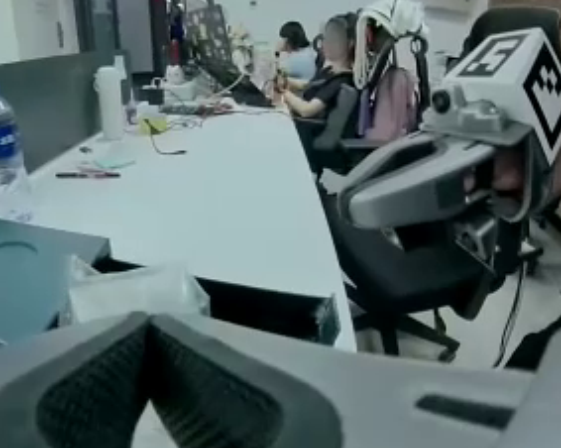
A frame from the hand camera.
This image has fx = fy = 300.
Q1. In this image, which is closer: the container seen at (280, 308) or pixel (339, 52)?
A1. container seen at (280, 308)

Q2. how far away is pixel (102, 221) from the camera in this shot
Answer in centimetres.
A2. 40

Q3. Distance between the container seen at (280, 308) and pixel (339, 52) please
Answer in centimetres.
A3. 148

